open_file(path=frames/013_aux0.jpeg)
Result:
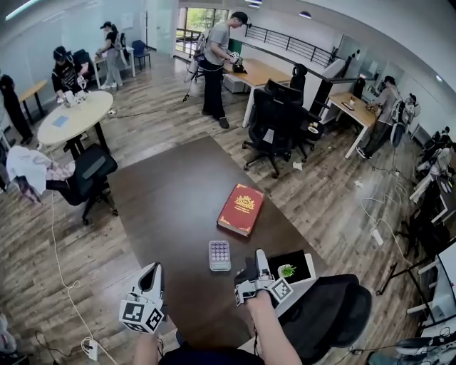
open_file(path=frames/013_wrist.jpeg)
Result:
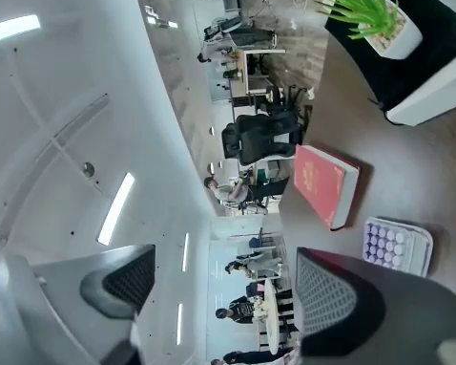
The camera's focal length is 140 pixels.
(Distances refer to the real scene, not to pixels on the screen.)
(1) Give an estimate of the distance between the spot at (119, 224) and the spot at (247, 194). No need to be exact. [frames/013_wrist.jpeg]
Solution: 2.8 m
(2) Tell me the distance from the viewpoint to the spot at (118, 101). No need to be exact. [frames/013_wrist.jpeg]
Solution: 2.2 m
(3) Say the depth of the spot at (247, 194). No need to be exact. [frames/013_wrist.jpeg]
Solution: 2.4 m
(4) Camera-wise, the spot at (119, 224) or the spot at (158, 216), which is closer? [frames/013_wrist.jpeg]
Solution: the spot at (119, 224)
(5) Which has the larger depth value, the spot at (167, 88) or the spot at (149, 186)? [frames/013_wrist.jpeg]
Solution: the spot at (149, 186)
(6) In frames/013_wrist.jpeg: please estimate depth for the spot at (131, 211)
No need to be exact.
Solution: 3.1 m
